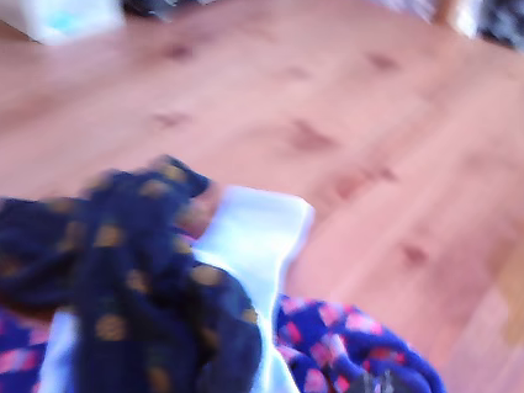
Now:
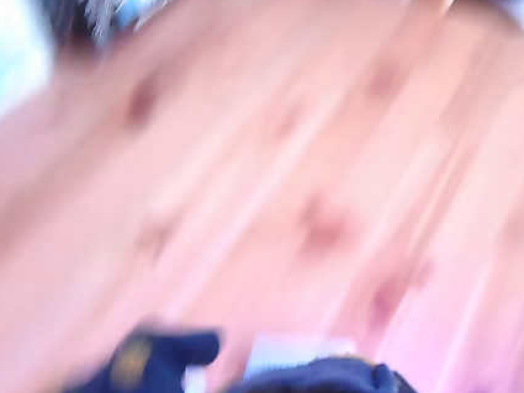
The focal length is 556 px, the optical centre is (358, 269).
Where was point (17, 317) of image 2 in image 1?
[104, 78]
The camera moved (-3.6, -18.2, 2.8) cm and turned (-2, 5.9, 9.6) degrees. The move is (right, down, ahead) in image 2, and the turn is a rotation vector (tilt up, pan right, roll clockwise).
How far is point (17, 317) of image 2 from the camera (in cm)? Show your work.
Match in image 1: (104, 78)
Lens distortion: small
Without the rotation = (104, 78) rotated by (2, -5.9, -9.6) degrees = (-5, 98)
Parallax in y = 98 - 317 = -219 px
Pixels from centre = 98 - 269 = -171 px
Depth = (focal length * move down - pixels from centre * move ahead) / parallax = (556 * (-18.2) - (-171) * 2.8) / (-219) = (-10119.2 - (-478.8)) / (-219) = -9640.4 / (-219) = 44.0 cm
